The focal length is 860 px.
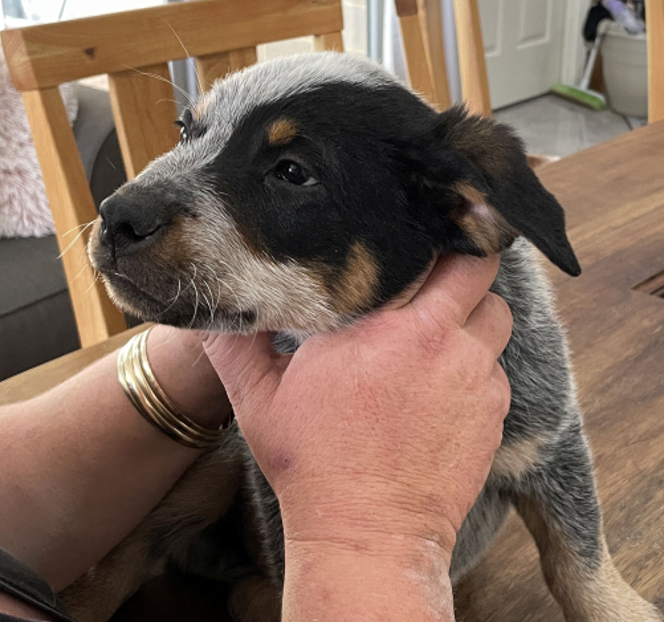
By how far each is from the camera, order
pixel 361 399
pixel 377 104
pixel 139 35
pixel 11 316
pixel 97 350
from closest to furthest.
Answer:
pixel 361 399 < pixel 377 104 < pixel 97 350 < pixel 139 35 < pixel 11 316

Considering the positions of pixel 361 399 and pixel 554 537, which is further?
pixel 554 537

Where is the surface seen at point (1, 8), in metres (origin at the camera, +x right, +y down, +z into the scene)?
(-1.43, -1.31, 3.76)

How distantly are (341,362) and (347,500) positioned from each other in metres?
0.12

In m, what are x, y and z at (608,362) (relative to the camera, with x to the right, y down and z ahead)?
(0.38, 0.07, 1.18)

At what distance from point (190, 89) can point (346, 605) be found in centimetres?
280

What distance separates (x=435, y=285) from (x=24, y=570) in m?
0.42

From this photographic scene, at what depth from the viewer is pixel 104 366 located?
0.97m

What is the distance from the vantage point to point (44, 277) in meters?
2.44

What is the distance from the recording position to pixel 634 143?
1.97m

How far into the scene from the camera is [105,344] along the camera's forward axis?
1269 mm

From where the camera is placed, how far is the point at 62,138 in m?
1.47

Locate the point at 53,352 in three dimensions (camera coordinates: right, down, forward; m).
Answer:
(-0.78, 0.12, 2.42)

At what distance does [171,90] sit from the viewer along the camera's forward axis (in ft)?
5.40

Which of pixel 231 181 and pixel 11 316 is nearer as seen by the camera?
pixel 231 181

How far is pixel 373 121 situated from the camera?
2.76 ft

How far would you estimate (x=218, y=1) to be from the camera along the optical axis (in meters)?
1.61

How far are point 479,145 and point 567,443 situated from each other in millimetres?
346

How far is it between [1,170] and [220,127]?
1.83 meters

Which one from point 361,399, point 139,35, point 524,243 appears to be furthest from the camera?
point 139,35

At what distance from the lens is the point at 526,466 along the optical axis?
0.93m

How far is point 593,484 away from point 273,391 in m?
0.40

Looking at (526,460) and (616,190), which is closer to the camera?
(526,460)
